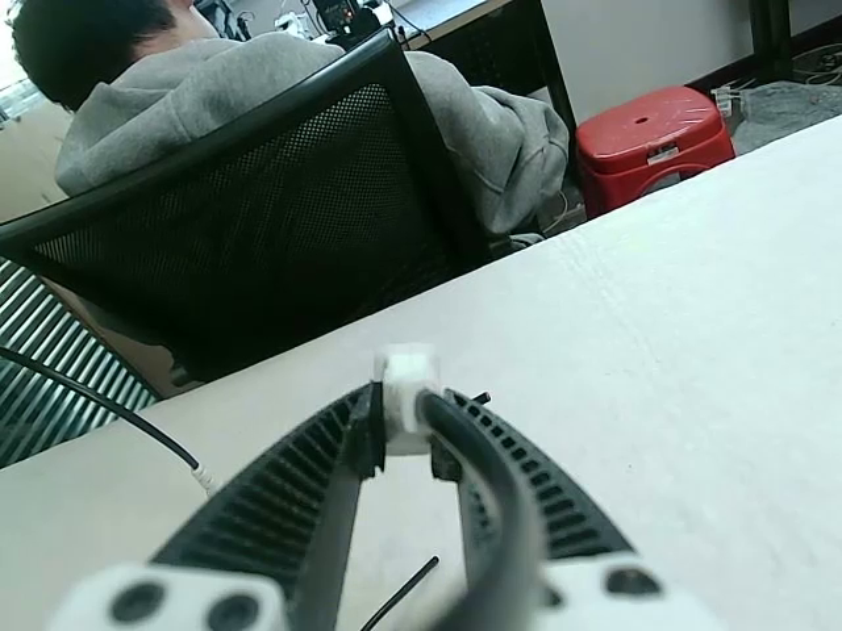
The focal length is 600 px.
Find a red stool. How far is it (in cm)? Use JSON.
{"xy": [651, 133], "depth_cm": 89.3}
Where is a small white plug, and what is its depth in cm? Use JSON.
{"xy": [404, 396], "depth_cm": 13.1}
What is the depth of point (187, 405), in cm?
52.5
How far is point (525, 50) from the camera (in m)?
1.212
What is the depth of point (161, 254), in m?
0.549
